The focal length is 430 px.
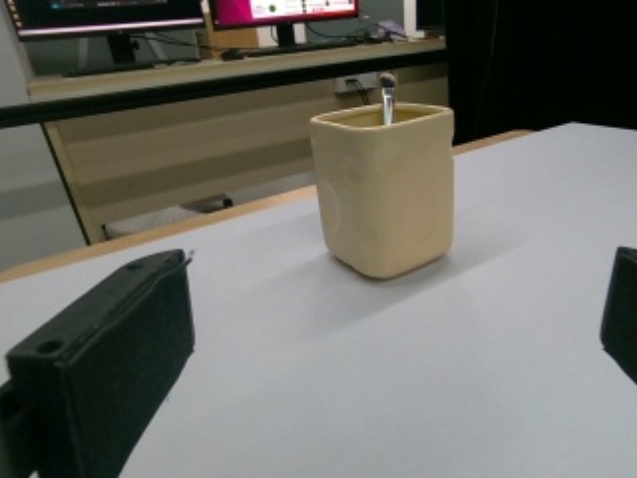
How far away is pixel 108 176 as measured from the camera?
1.37m

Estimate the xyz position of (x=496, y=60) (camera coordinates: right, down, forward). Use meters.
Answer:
(0.617, -0.616, 1.446)

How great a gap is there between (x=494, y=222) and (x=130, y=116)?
4.082 feet

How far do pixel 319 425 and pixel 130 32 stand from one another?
1.77 meters

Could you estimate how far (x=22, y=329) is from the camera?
0.31 meters

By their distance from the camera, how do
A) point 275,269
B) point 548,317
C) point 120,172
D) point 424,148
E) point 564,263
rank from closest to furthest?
point 548,317, point 424,148, point 564,263, point 275,269, point 120,172

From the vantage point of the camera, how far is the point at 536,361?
0.22 meters

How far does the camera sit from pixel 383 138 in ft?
0.85

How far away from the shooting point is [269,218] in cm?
45.2

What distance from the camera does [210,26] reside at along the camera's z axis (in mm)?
1755

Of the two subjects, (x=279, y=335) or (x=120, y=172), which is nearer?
(x=279, y=335)

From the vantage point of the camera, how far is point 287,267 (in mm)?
347

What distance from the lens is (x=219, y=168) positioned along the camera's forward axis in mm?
1525

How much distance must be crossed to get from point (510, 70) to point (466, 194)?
1.29 m

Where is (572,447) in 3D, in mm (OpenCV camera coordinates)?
(105, 86, 170)

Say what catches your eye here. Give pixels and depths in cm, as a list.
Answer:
- cup (385, 188): 27.2 cm

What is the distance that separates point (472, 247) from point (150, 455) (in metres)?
0.26

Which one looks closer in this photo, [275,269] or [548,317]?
[548,317]
